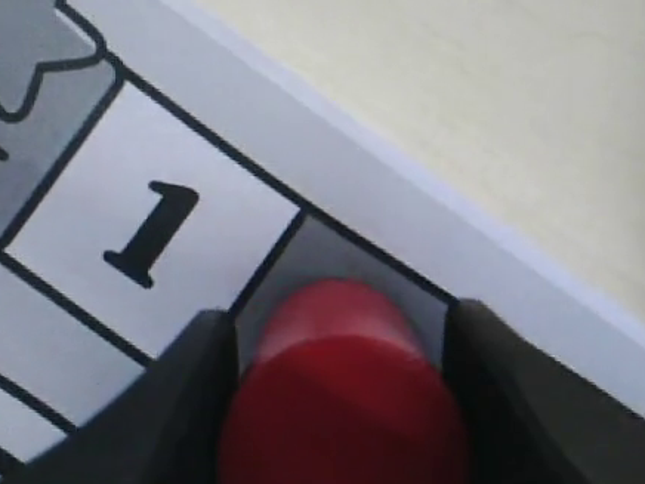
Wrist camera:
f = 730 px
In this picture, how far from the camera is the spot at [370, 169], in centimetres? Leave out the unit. 15.4
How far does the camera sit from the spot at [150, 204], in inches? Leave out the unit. 6.0
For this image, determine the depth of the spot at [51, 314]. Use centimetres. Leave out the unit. 15.4
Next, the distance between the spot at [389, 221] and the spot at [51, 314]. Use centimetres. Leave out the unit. 7.4
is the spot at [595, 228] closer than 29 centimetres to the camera yes
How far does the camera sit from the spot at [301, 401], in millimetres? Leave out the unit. 93
